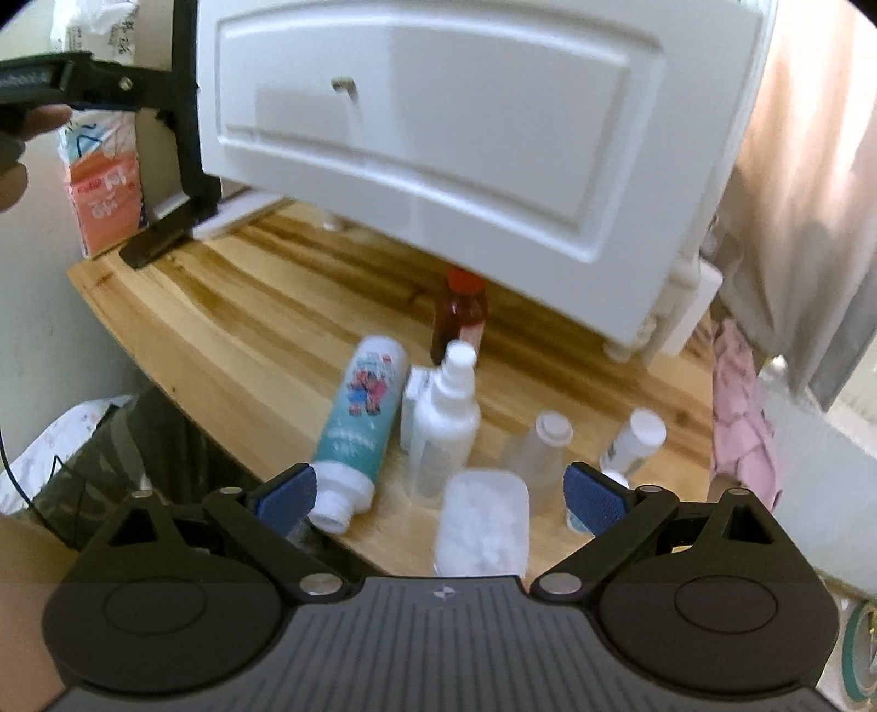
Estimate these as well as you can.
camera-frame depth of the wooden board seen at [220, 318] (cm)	38.7
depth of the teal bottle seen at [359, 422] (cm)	27.0
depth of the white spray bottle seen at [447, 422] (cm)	21.9
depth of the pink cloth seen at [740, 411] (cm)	54.0
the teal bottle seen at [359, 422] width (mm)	45
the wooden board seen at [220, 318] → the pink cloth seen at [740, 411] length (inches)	29.9
